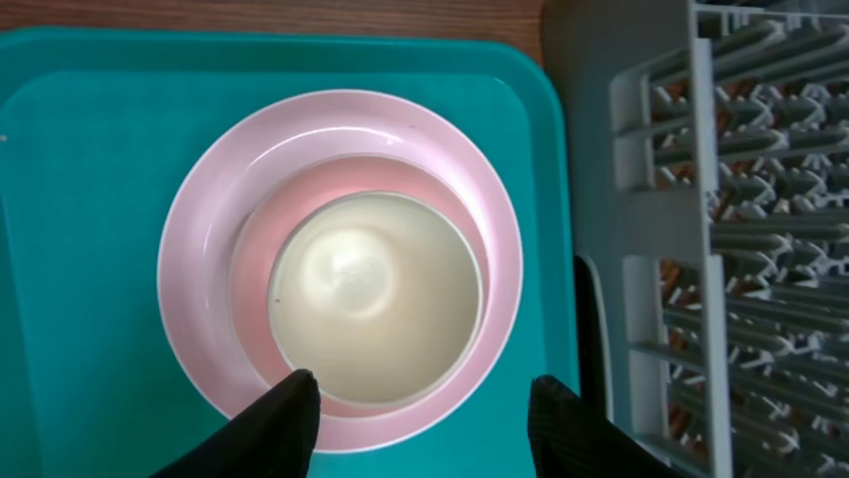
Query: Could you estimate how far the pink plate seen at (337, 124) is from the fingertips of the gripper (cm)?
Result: 16.6 cm
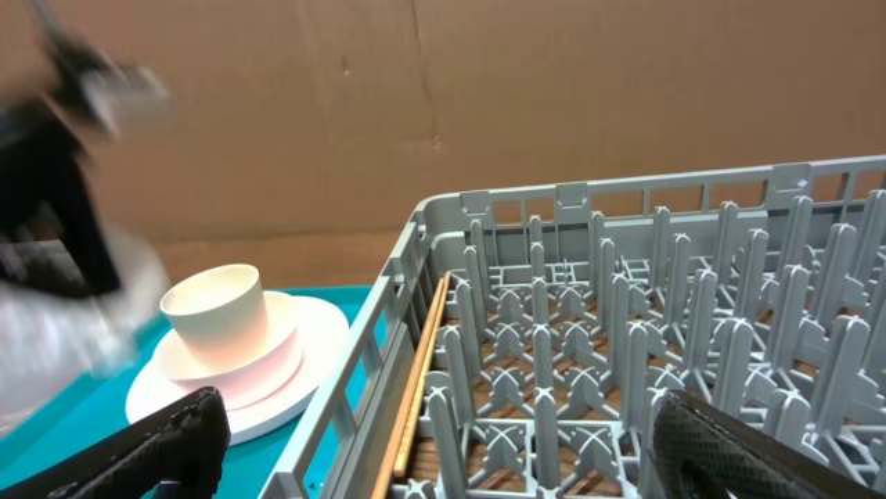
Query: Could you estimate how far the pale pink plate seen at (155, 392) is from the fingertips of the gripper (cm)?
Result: 36.6 cm
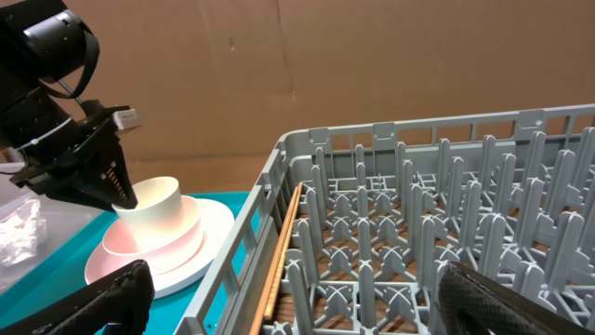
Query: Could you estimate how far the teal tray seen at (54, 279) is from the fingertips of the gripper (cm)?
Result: 44.0 cm
